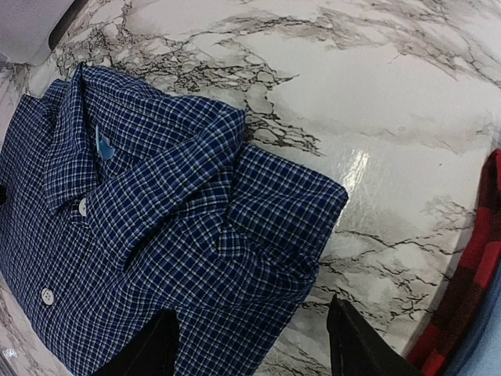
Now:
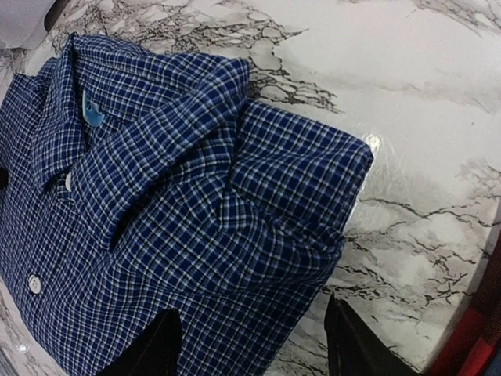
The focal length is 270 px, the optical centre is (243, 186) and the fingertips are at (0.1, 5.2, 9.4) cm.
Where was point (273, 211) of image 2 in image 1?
[262, 242]
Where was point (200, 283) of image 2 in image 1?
[202, 299]
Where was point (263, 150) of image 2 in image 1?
[255, 190]
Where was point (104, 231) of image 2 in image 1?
[120, 255]
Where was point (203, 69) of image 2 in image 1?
[204, 113]
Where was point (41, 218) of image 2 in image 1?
[54, 237]
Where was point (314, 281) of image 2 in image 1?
[294, 299]
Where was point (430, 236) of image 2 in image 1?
[396, 263]
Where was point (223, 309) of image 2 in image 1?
[219, 320]
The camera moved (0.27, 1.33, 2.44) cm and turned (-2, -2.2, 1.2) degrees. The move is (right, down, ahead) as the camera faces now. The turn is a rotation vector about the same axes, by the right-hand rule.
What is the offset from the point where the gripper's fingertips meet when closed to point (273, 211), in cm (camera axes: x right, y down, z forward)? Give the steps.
Same point in image 1: (262, 242)
Lens distortion: small
Without the rotation = (262, 242) rotated by (2, 2.2, -1.2) degrees = (273, 232)
Parallax in y = 232 - 211 = 21 px
Pixels from centre = 232 - 186 = 46 px
Depth = (focal length × move down - pixels from centre × move ahead) / parallax = (270 × 1.33 - 46 × 2.44) / 21 = (359.1 - 112.24) / 21 = 246.86 / 21 = 11.8 cm
Right of the camera = (x - centre x) × depth / focal length = (273 - 243) × 11.8 / 270 = 1.3 cm
Down from the camera = (y - centre y) × depth / focal length = (211 - 186) × 11.8 / 270 = 1.1 cm
Offset = (right, down, depth) - fingertips = (1.3, 1.1, 11.8) - (0.1, 5.2, 9.4) = (1.2, -4.1, 2.4) cm
Would the fingertips close on that exact spot? no
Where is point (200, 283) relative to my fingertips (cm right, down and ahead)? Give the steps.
Same point in image 1: (202, 299)
Lens distortion: small
Without the rotation = (202, 299) rotated by (2, 2.2, -1.2) degrees = (215, 288)
Parallax in x = 215 - 200 = 15 px
Pixels from centre = 215 - 243 = -28 px
Depth = (focal length × move right - pixels from centre × move ahead) / parallax = (270 × 0.27 - (-28) × 2.44) / 15 = (72.9 - (-68.32)) / 15 = 141.22 / 15 = 9.4 cm
Right of the camera ≈ -1.6 cm
Down from the camera ≈ 3.6 cm
Offset = (right, down, depth) - fingertips = (-1.6, 3.6, 9.4) - (0.1, 5.2, 9.4) = (-1.7, -1.6, 0.0) cm
Would the fingertips close on that exact spot? maybe
